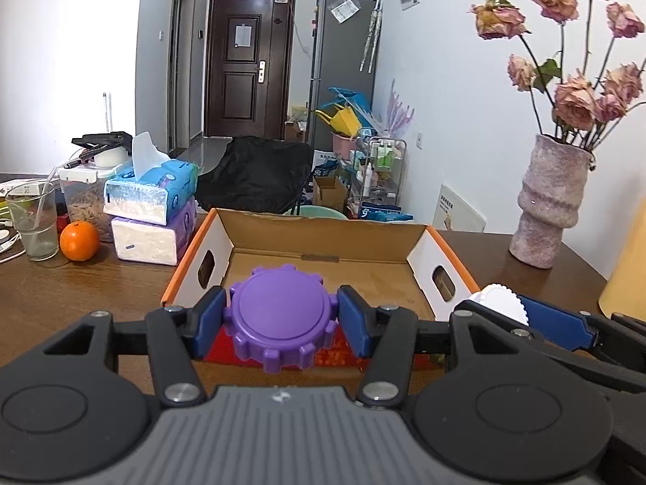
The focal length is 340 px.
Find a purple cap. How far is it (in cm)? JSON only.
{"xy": [283, 322], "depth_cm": 13.4}
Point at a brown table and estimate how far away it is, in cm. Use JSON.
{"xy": [35, 306], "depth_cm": 33.2}
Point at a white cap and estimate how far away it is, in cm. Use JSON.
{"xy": [504, 304], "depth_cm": 14.1}
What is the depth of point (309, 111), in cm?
301.5
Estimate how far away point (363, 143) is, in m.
2.081
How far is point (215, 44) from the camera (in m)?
4.185
